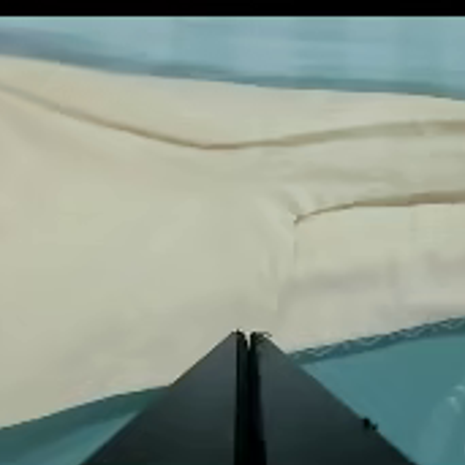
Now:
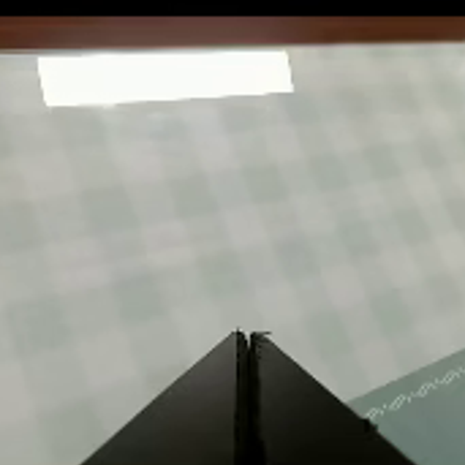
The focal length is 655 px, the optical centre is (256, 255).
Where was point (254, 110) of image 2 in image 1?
out of view
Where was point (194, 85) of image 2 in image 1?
out of view
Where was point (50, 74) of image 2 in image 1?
out of view
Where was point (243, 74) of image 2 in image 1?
out of view
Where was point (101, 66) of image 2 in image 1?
out of view
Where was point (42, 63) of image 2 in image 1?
out of view
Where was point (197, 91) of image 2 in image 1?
out of view
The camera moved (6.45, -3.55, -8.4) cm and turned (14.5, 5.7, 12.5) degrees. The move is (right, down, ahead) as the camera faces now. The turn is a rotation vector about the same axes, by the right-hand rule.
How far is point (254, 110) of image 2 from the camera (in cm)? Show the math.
Same point in image 1: out of view, so can't triangulate
Depth by eye ~ 61.1 cm
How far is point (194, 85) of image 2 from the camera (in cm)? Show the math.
Same point in image 1: out of view, so can't triangulate
Depth by eye ~ 58.9 cm
